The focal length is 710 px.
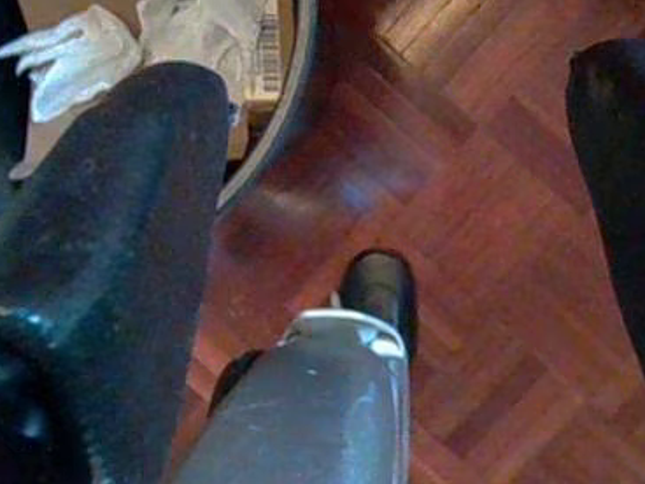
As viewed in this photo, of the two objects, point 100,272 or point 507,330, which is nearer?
point 100,272

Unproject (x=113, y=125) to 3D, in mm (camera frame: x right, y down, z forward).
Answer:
(-21, -12, 73)

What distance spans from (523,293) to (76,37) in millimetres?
432

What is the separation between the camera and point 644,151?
2.89 inches

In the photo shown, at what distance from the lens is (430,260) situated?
0.66 meters

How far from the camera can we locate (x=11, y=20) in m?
0.54

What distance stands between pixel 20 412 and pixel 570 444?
0.68m

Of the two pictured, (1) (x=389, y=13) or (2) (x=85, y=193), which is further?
(1) (x=389, y=13)

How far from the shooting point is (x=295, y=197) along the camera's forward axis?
0.67m

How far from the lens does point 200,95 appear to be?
8.7 cm

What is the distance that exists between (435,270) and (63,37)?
14.44 inches

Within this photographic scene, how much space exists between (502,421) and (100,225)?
25.91 inches

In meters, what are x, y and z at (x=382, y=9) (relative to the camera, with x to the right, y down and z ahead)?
(0.054, -0.211, 0.627)

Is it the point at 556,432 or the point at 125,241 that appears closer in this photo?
the point at 125,241

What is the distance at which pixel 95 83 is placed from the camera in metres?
0.53

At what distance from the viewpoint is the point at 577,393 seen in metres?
0.65

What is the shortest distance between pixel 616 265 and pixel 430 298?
0.58 m

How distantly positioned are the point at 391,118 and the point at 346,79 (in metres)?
0.06

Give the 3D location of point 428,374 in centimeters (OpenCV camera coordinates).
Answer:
(10.0, 12.5, 67.6)

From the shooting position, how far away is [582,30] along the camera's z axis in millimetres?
595

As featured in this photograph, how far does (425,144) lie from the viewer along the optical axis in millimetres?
639
